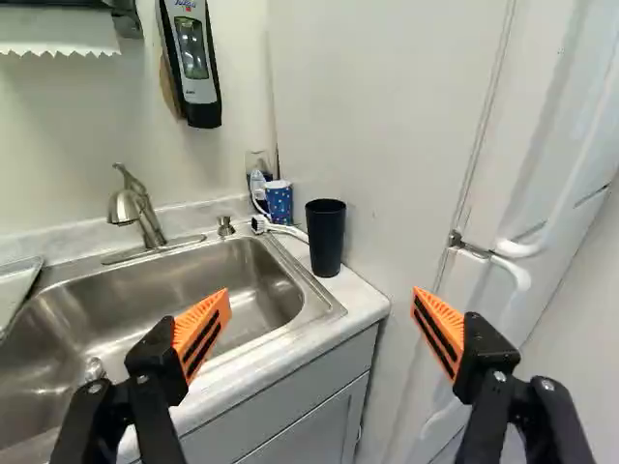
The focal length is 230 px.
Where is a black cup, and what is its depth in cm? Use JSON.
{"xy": [327, 237], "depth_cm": 48.0}
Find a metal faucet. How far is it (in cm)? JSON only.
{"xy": [146, 220], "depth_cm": 58.0}
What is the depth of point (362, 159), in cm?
44.1
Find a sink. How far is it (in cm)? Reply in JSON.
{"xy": [193, 272], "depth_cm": 67.8}
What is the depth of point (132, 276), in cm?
59.7
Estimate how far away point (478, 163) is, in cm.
27.7
